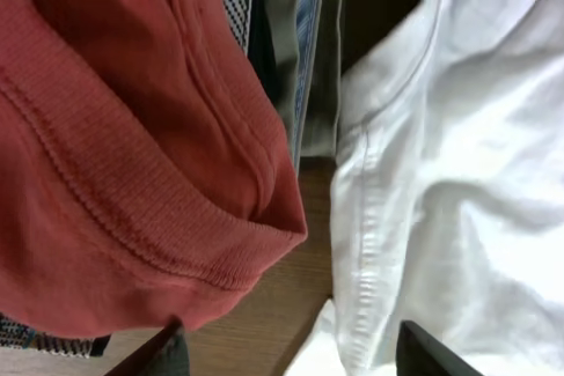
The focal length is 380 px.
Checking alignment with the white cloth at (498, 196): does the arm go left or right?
right

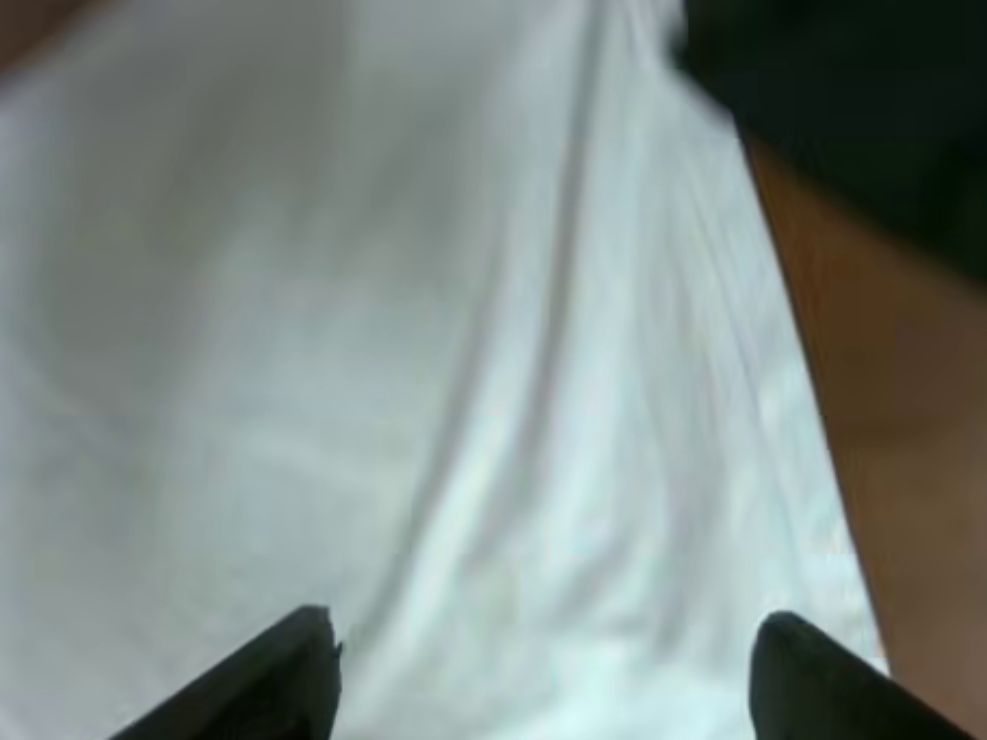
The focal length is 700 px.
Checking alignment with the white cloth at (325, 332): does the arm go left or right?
left

